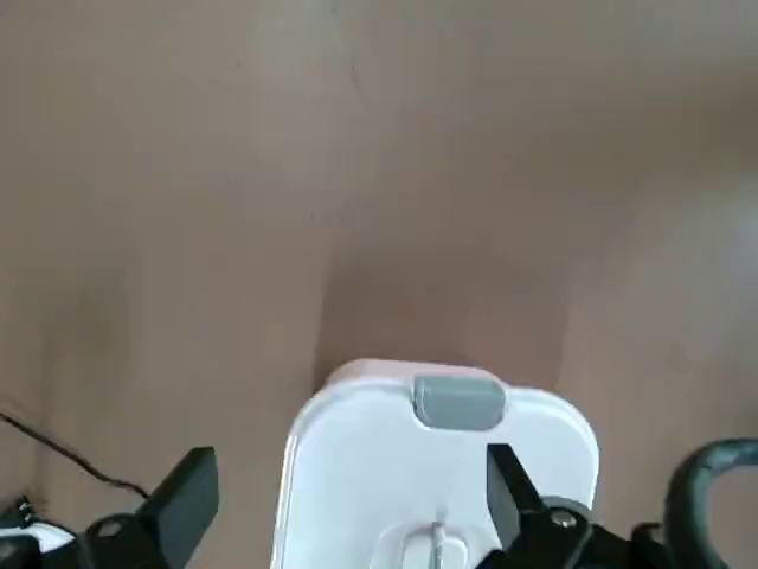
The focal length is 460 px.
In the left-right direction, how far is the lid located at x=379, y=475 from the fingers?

0.007 m to the right.

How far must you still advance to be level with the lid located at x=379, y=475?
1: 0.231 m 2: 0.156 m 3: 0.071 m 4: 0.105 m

2

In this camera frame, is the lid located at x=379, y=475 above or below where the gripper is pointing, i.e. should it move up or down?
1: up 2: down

2

